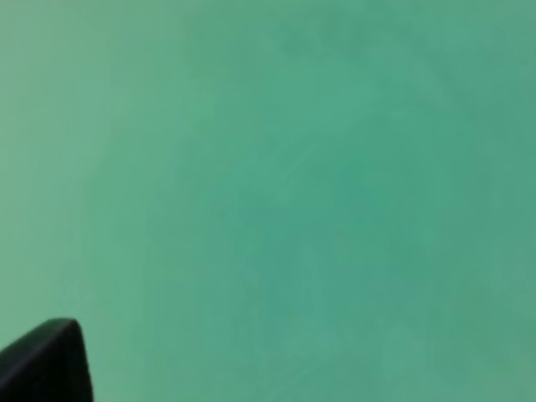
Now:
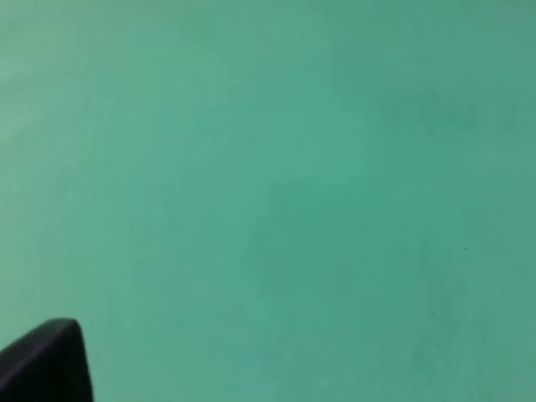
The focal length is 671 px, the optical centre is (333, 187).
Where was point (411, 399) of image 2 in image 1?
[280, 352]
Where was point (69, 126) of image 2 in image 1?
out of view
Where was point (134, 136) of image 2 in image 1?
out of view
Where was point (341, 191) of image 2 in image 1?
[141, 175]
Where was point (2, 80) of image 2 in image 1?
out of view
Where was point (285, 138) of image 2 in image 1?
[60, 142]
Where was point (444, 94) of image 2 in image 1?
[213, 37]
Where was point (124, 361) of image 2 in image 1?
out of view
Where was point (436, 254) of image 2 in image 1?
[259, 202]
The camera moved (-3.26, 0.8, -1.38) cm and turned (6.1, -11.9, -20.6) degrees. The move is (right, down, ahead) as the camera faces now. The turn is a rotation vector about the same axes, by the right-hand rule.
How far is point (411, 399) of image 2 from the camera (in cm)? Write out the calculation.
Match in image 1: (280, 352)
Lens distortion: small
Without the rotation = (280, 352) rotated by (-6.1, 11.9, 20.6) degrees = (348, 423)
Disparity in x = 348 - 411 = -63 px
Pixels from centre = 348 - 333 = 15 px
Depth = (focal length * move right - pixels from centre * move ahead) / disparity = (671 * (-3.26) - 15 * (-1.38)) / (-63) = (-2187.46 - (-20.7)) / (-63) = -2166.76 / (-63) = 34.4 cm
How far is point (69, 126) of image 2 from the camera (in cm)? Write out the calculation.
Match in image 1: out of view, so can't triangulate
Depth ≈ 43.0 cm
